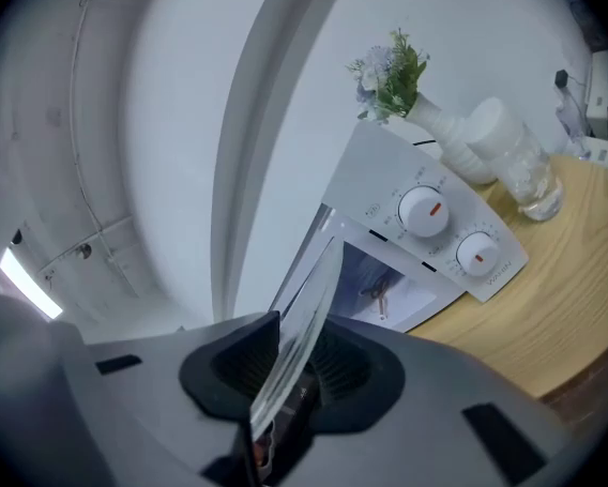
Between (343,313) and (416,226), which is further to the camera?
(343,313)

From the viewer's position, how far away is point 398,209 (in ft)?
0.40

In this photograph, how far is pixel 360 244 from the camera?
185 millimetres

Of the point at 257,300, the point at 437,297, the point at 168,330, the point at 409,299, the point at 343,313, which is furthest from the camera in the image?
the point at 168,330

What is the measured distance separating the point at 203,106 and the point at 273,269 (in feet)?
2.94

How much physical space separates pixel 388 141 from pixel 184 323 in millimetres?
3225

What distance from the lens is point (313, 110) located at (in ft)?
1.58

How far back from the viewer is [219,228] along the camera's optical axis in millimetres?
850

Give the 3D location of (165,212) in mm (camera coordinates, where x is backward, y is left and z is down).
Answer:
(-920, 990, -217)

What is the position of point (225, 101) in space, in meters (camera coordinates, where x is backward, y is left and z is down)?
(-0.410, 0.270, -0.496)

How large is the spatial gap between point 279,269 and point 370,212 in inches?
33.94

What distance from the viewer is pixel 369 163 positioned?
114 millimetres

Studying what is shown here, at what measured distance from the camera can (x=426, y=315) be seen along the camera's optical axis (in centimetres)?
20.2

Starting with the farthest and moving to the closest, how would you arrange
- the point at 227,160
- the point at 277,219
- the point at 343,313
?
the point at 277,219 > the point at 227,160 > the point at 343,313

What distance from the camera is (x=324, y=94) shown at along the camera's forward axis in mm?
438

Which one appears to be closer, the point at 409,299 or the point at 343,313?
the point at 409,299

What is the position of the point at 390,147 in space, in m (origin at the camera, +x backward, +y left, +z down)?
(-0.103, -0.066, -0.072)

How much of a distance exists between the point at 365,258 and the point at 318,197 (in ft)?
1.03

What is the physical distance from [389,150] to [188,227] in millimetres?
1082

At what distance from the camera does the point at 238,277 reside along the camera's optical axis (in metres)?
1.19

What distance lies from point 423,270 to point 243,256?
1018mm

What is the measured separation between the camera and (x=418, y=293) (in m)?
0.23

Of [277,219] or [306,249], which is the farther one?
[277,219]
